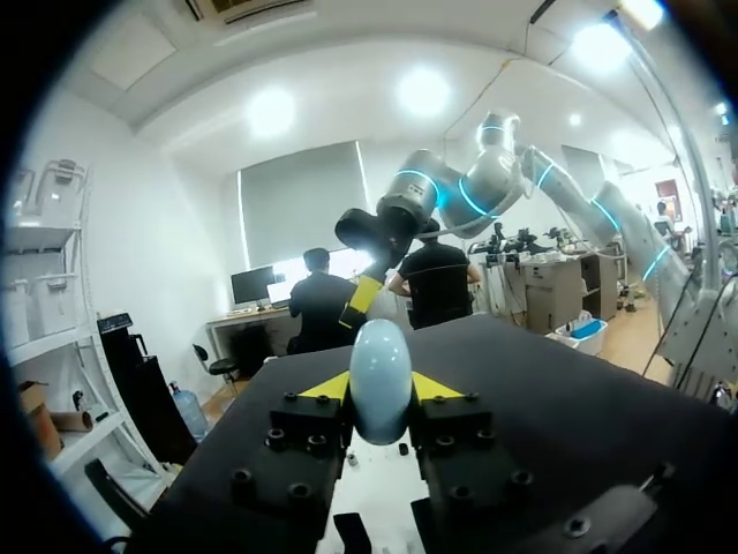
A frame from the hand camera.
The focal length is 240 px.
Operator: Out of the spot at pixel (432, 136) and the closed case at pixel (381, 379), which one is the farther away? Use a full sentence.
Robot: Between the spot at pixel (432, 136) and the closed case at pixel (381, 379), the one lying at greater depth is the spot at pixel (432, 136).
Operator: From the spot at pixel (279, 320), how far is the spot at pixel (574, 357)? [centimeters] Roughly is fine. Use a full sentence.
Robot: The Euclidean distance from the spot at pixel (279, 320) to the spot at pixel (574, 357) measures 260 centimeters.
Operator: Depth of the spot at pixel (386, 410) from the viewer? [centimeters] Roughly is fine. Use a full sentence.
Robot: Looking through the camera, the spot at pixel (386, 410) is about 8 centimeters away.
Operator: the depth at the spot at pixel (520, 216)? [centimeters] Roughly is fine. Use a full sentence.
Robot: The depth of the spot at pixel (520, 216) is 270 centimeters.
